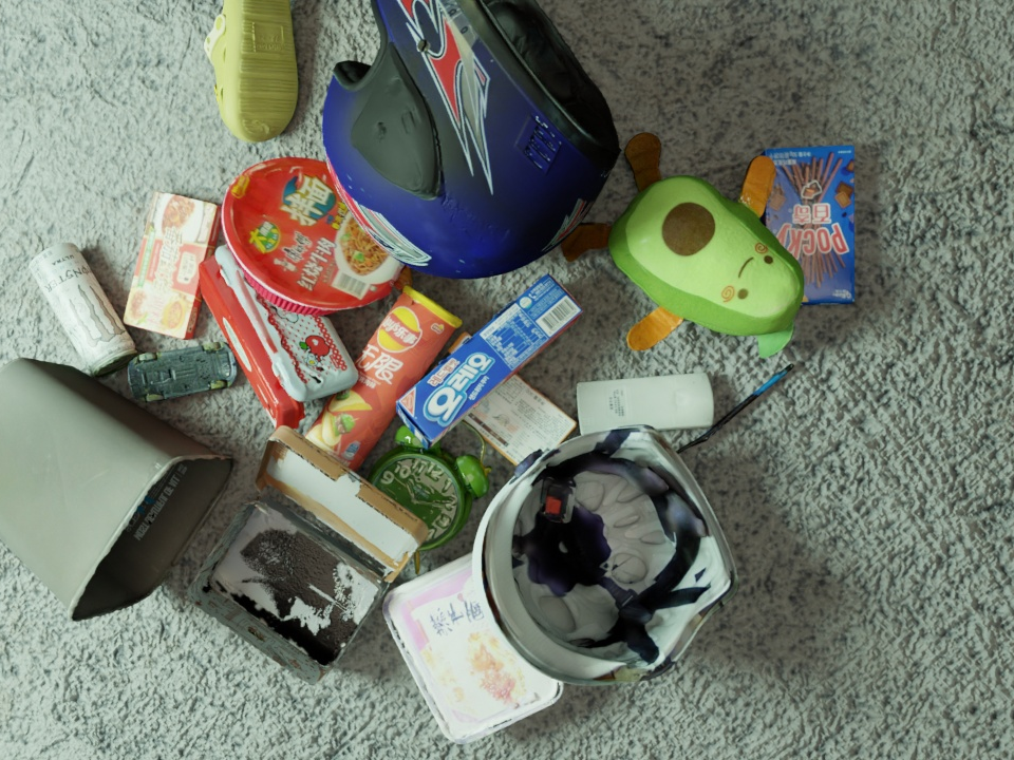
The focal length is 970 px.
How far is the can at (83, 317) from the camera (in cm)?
107.2
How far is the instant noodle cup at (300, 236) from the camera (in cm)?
99.3
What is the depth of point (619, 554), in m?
0.863
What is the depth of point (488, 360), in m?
0.947
